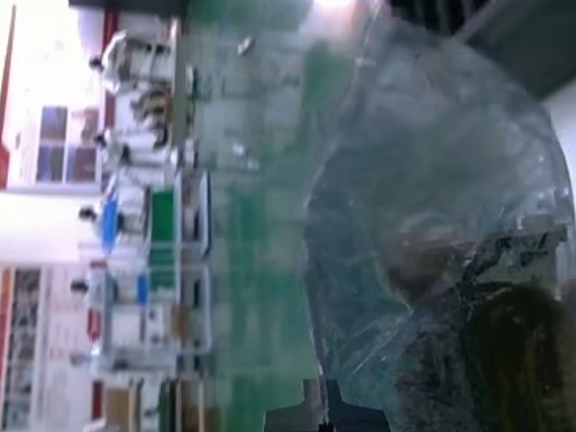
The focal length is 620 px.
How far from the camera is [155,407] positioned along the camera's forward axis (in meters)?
6.132

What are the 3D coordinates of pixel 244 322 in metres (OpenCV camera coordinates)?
(-0.357, 0.869, 5.125)

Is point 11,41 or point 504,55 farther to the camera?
point 11,41

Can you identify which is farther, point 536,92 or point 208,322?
point 208,322

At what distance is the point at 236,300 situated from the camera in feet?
17.658

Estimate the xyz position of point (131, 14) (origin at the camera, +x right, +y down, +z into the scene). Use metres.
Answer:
(-1.911, -2.468, 7.383)

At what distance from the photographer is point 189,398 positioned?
240.72 inches

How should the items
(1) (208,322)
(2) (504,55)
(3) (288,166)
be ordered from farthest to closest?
(1) (208,322) → (3) (288,166) → (2) (504,55)

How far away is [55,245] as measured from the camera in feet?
22.699

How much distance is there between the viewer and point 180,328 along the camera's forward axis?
639.7 cm

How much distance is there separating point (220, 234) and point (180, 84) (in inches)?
75.02

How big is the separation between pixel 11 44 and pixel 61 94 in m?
0.839

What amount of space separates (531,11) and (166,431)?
6.098m

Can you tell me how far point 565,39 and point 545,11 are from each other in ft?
0.174

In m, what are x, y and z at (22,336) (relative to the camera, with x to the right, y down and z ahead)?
(-2.834, 1.280, 6.657)

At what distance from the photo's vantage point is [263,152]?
458.6cm

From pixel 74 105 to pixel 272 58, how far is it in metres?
3.807

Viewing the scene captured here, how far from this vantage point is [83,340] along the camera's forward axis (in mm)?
6806

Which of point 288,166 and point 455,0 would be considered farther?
point 288,166

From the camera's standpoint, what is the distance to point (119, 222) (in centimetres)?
644.3

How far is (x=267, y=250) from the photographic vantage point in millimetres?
4525

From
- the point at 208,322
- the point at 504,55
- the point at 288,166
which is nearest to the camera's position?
the point at 504,55

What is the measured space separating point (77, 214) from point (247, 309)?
9.880 ft
